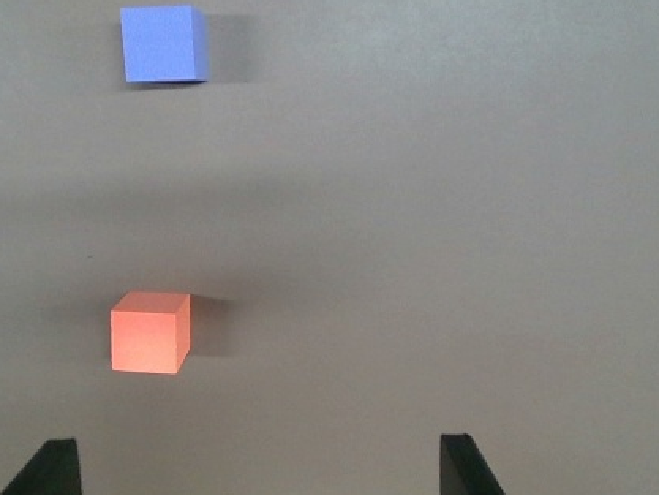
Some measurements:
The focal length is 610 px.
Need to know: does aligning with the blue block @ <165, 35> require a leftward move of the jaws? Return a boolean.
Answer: True
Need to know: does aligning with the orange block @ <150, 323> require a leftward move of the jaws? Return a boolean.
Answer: True
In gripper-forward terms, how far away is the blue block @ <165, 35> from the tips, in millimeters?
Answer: 369 millimeters
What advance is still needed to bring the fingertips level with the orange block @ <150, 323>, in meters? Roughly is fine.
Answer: 0.40 meters
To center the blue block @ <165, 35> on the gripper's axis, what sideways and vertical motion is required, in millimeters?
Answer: 99 millimeters left and 175 millimeters up
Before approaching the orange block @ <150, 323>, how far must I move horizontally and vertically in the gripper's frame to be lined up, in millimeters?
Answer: 124 millimeters left and 79 millimeters down
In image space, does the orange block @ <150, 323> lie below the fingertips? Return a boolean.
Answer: False
